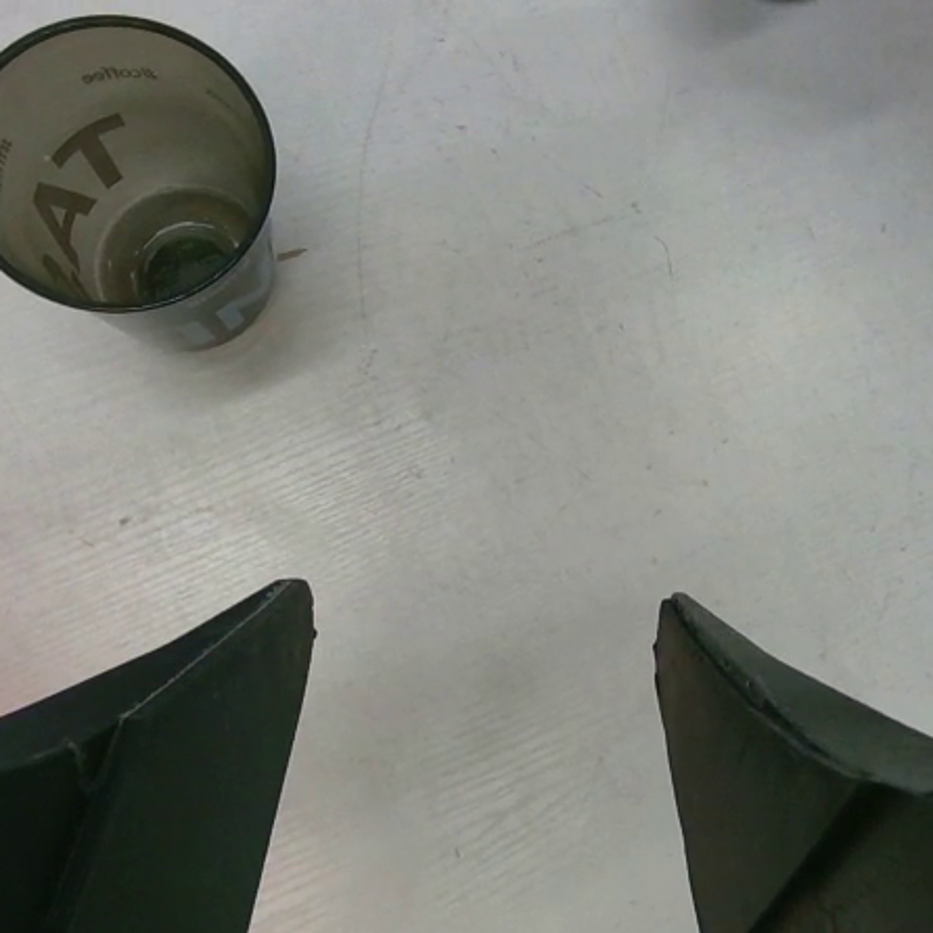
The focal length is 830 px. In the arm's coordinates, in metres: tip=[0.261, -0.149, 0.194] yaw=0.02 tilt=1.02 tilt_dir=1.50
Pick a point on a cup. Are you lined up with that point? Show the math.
Cup: pixel (116, 147)
Spot straight below the gripper: (433, 610)
Error right in the image ≈ -0.116 m
Error up in the image ≈ 0.158 m
Image right, in the arm's axes = (cos(yaw), sin(yaw)) = (cos(0.02), sin(0.02)) = (1.000, 0.020)
Image up, in the arm's axes = (-sin(yaw), cos(yaw)) = (-0.020, 1.000)
Move = error right · image right + error up · image up = -0.116 · (1.000, 0.020) + 0.158 · (-0.020, 1.000) = (-0.119, 0.156) m
New position = tip + move = (0.261, -0.149) + (-0.119, 0.156) = (0.142, 0.007) m
Length of the move = √((-0.119)² + 0.156²) = 0.196 m
Lined up (within 0.02 m)? 0.196 ≥ 0.02, so no
